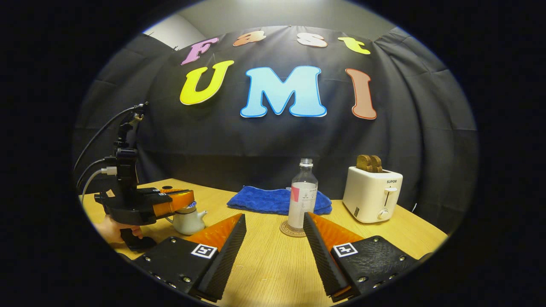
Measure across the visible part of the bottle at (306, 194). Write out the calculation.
True span ≈ 5.5 cm
Edge pixels: (290, 193), (316, 195)
Apparent span = √((316 - 290)² + (195 - 193)²) = 26 px
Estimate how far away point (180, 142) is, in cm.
57.7
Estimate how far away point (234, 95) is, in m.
0.54
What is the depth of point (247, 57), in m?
0.54
